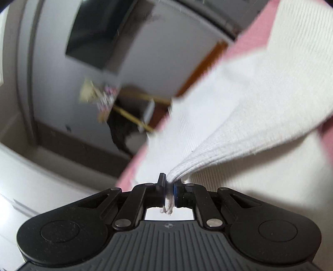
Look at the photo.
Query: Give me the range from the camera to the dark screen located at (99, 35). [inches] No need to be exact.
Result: 46 in
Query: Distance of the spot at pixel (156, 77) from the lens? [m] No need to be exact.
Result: 1.66 m
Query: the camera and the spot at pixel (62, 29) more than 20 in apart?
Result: yes
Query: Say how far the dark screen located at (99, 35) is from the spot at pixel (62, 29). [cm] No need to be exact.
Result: 56 cm
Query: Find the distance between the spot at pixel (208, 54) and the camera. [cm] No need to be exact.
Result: 142 cm
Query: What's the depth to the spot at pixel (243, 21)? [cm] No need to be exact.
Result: 75 cm
